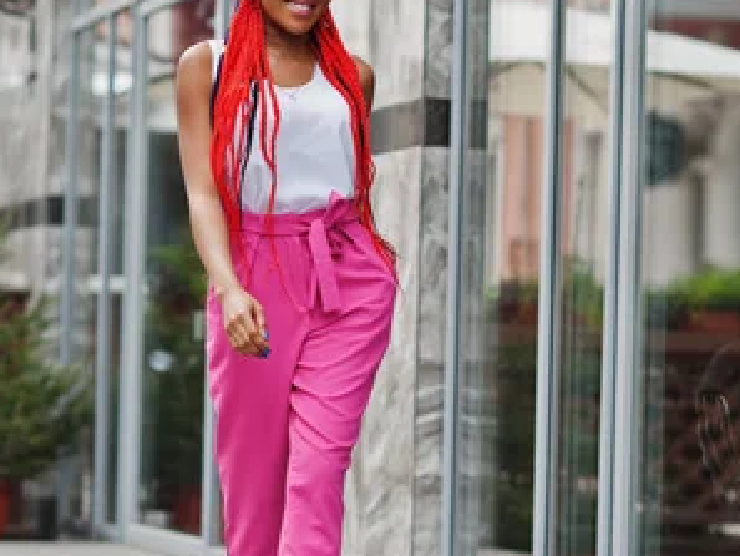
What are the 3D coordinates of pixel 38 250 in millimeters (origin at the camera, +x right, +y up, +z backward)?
(-1759, 145, -14172)

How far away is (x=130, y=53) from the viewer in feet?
42.0

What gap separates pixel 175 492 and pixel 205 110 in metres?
6.76

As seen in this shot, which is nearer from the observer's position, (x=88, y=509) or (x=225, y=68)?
(x=225, y=68)

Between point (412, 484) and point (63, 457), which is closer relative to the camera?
point (412, 484)

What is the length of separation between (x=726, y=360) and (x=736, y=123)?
0.70 metres

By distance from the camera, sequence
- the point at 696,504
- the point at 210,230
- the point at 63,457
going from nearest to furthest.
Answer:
1. the point at 210,230
2. the point at 696,504
3. the point at 63,457

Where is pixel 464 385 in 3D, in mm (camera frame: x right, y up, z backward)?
(307, -348, -8578)

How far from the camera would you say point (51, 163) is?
46.3ft

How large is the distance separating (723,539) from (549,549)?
0.75 metres

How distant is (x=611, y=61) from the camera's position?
25.1ft

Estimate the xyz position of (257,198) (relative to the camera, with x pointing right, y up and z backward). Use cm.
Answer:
(-22, 16, -533)

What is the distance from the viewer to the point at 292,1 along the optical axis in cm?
536

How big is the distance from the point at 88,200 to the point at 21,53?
64.0 inches

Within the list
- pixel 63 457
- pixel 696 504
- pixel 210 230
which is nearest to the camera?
pixel 210 230

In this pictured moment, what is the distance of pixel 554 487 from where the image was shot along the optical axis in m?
7.96

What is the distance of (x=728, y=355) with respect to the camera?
7351mm

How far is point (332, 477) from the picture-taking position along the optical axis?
524cm

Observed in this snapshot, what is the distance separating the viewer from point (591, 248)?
7767 mm

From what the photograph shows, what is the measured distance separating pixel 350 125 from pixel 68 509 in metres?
8.36

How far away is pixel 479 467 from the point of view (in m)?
8.48

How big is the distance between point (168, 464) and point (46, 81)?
3014 mm
